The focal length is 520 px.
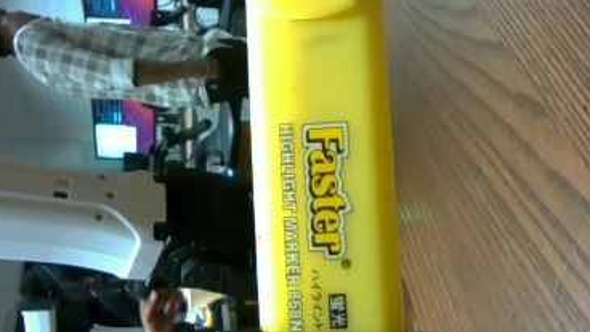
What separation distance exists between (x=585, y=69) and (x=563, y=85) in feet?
0.044

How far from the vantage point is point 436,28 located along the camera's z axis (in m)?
0.320

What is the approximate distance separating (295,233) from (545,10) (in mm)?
195

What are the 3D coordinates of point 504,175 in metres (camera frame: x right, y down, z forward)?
(0.106, 0.005, 0.254)

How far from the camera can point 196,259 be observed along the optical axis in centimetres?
36.8

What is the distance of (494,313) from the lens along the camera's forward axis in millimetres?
261

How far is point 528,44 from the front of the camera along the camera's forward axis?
235mm

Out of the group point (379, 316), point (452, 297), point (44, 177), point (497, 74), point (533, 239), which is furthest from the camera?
point (44, 177)

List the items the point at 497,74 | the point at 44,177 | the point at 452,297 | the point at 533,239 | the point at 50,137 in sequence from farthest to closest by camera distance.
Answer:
the point at 50,137 > the point at 44,177 > the point at 452,297 > the point at 497,74 > the point at 533,239

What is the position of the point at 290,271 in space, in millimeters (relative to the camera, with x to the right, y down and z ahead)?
(0, 17, 85)

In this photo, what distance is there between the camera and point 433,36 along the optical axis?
0.324 metres

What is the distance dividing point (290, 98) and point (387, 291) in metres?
0.035

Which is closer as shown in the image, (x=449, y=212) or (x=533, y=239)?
(x=533, y=239)

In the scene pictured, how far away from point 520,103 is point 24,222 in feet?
0.932

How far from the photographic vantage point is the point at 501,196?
25.7cm

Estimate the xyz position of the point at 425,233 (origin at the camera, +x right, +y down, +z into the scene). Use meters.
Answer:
(0.087, 0.045, 0.337)

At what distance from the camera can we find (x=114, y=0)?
10.215 ft

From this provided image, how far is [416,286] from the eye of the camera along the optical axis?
0.351 metres

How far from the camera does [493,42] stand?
0.861 ft

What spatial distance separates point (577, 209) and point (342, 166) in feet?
0.536

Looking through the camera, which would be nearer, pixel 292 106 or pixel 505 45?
pixel 292 106

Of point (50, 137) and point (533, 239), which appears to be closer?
point (533, 239)

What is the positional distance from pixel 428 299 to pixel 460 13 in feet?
0.589
